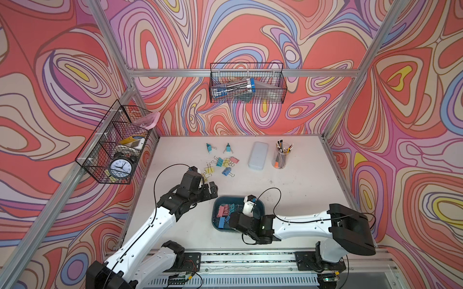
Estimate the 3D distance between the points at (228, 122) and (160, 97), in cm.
44.1
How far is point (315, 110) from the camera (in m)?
1.121
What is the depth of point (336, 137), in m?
1.153
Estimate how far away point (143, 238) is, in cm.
45.2
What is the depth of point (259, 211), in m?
0.880
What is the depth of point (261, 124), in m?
1.202
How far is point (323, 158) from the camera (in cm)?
111.6
